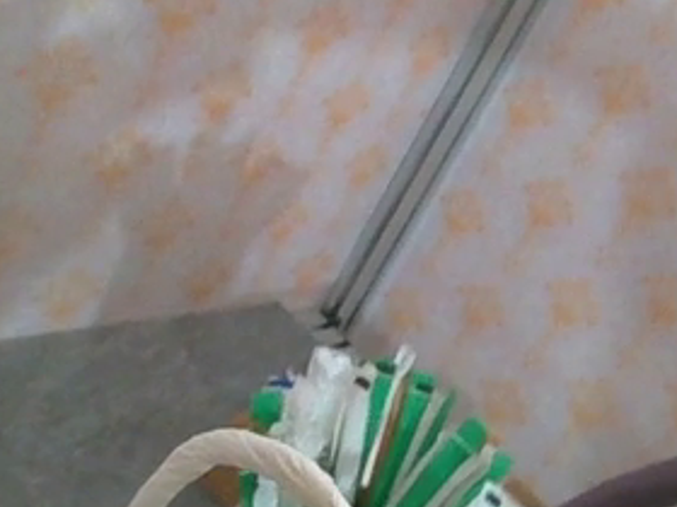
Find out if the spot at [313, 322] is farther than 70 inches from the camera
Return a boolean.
False
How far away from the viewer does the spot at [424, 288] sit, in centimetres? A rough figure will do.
Estimated at 97 centimetres.
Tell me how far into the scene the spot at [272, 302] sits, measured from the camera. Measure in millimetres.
946 millimetres or so.
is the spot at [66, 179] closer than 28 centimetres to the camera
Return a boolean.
False
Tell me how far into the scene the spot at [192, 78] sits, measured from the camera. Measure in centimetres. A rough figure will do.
Close to 69 centimetres.
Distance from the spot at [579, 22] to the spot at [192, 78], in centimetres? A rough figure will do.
Around 36 centimetres, point to point.
